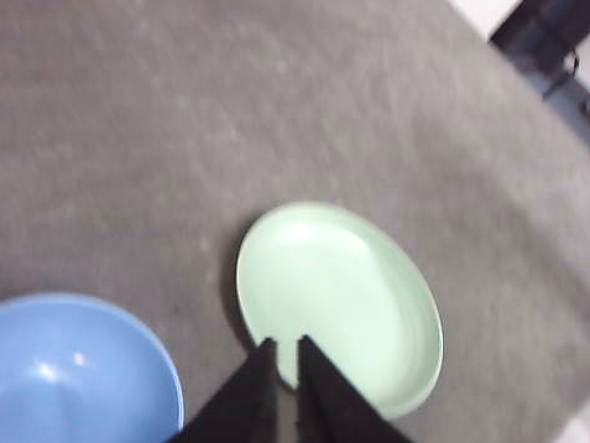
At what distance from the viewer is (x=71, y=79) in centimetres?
51.7

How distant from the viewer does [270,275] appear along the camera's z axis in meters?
0.485

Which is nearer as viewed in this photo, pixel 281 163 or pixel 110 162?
pixel 110 162

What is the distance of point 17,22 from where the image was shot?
1.734 ft

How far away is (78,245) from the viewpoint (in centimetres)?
42.3

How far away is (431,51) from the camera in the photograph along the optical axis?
0.927 meters

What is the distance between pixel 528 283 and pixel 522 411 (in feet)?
0.580

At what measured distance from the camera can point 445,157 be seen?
0.752 metres

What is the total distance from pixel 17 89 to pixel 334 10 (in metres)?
0.521

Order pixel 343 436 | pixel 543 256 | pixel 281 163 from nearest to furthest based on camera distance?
pixel 343 436
pixel 281 163
pixel 543 256

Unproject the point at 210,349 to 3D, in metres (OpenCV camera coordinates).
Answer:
(-0.063, 0.096, 0.421)

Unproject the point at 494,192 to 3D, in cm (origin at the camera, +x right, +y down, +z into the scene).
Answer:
(26.6, -3.9, 75.4)

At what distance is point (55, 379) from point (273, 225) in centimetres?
22.2

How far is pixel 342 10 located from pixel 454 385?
595 mm

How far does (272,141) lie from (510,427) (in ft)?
1.184

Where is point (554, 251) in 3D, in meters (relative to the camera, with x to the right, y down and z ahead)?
(0.336, 0.039, 0.734)

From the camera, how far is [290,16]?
779 mm

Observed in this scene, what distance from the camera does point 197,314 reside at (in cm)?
43.3

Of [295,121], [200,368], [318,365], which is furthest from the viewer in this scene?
[295,121]

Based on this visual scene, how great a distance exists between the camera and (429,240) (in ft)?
2.059

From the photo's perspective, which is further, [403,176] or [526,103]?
[526,103]

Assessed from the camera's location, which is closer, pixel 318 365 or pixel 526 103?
pixel 318 365

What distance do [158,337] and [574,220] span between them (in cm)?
64.5
